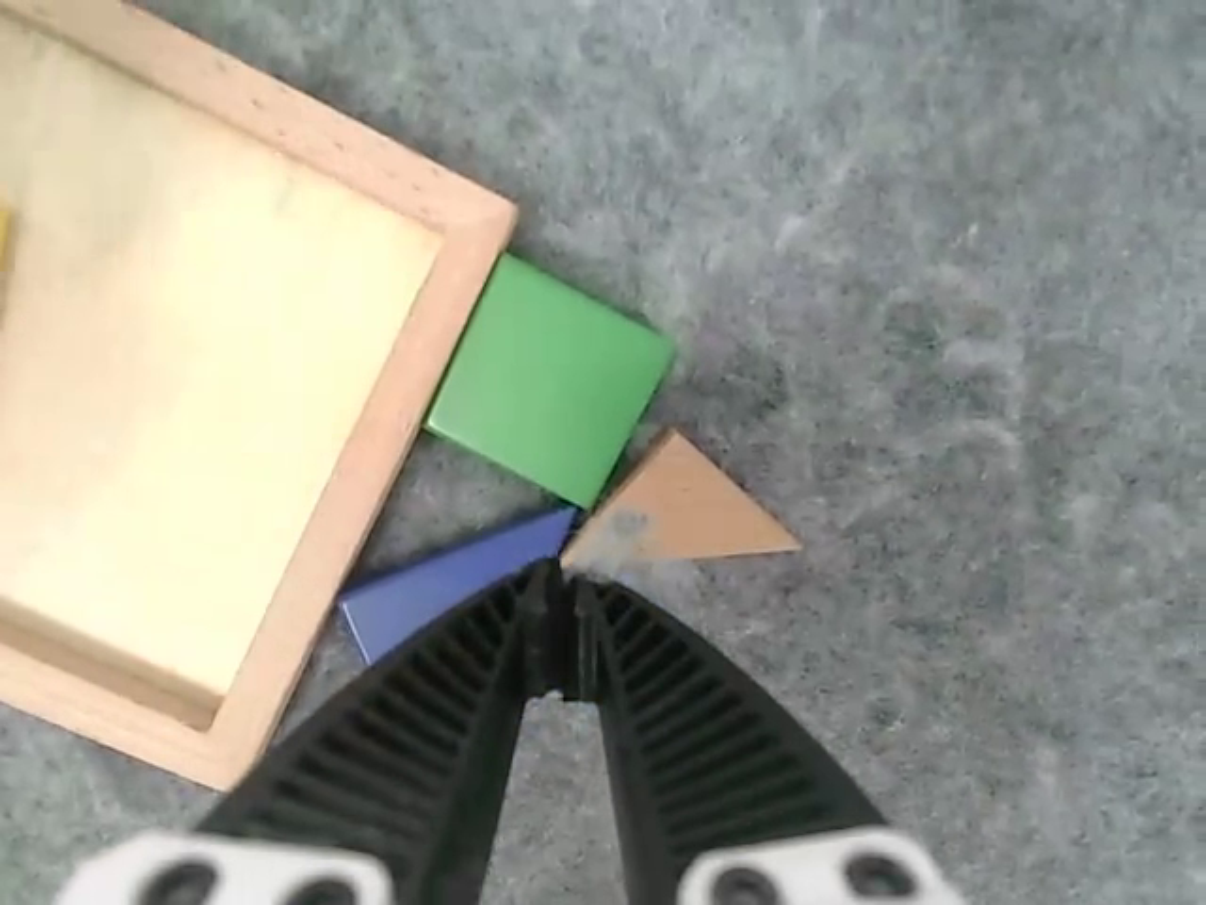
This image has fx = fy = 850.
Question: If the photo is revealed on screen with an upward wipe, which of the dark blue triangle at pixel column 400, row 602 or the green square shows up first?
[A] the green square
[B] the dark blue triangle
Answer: B

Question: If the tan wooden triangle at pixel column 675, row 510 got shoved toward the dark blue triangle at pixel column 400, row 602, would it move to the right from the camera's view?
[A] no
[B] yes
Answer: A

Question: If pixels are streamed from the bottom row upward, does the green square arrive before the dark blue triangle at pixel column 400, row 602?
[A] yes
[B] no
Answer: B

